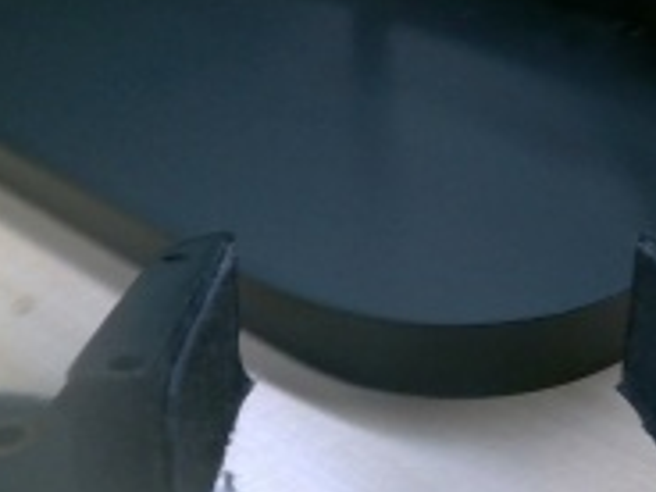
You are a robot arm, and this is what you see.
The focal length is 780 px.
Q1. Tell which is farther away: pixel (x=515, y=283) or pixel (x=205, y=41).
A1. pixel (x=205, y=41)

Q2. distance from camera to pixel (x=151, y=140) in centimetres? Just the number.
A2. 23.5

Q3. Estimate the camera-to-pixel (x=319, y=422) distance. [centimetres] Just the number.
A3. 16.9

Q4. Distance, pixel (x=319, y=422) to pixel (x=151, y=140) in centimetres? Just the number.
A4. 10.9

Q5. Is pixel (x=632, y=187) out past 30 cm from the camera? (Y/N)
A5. N

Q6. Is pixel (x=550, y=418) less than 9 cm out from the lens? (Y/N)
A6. N

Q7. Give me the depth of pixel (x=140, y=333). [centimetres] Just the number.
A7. 7.8

